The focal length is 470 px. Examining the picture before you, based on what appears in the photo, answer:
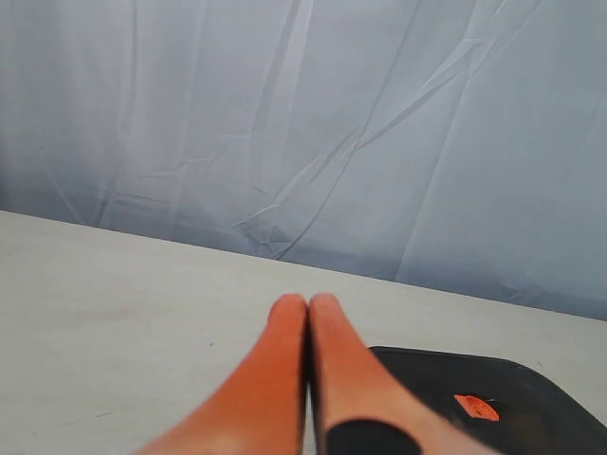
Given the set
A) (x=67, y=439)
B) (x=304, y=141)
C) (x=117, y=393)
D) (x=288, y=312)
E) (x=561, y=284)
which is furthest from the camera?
(x=561, y=284)

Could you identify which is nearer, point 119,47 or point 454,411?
point 454,411

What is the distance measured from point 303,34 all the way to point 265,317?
41.1 cm

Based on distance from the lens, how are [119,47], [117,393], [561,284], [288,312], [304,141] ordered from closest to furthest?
[288,312] → [117,393] → [119,47] → [304,141] → [561,284]

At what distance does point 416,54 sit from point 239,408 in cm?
72.9

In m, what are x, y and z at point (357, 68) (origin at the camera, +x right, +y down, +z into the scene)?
(0.084, -0.211, 0.720)

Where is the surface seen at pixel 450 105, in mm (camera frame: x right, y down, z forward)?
(240, -162, 759)

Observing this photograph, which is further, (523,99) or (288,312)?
(523,99)

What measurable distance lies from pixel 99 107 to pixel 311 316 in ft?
2.268

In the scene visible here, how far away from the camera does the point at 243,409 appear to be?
0.069 meters

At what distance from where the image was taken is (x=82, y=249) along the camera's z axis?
0.607 meters

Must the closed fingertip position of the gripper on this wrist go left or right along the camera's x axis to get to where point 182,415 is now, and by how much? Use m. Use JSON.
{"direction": "left", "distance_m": 0.102}

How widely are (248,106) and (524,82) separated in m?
0.443

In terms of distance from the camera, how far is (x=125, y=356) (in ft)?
1.444

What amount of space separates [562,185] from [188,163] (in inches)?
25.53

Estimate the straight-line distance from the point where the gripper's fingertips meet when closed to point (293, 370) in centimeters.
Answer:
3.9

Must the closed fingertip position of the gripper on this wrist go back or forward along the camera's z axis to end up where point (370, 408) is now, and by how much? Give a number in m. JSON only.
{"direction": "back", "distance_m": 0.050}

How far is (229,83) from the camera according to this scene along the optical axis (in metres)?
0.706

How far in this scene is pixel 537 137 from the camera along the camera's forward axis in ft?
2.607

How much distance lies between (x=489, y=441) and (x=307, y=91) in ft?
1.745

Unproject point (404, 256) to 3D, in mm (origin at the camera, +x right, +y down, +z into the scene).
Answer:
(184, 91, 845)

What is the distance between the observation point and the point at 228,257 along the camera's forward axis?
0.702m

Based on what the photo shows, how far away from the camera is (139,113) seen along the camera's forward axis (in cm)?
70.7

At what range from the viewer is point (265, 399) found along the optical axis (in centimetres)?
7.2

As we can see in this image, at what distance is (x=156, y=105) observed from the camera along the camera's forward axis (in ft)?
2.315

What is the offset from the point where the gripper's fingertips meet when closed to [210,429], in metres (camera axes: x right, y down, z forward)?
(-0.014, -0.002, -0.056)

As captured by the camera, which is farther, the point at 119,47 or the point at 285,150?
the point at 285,150
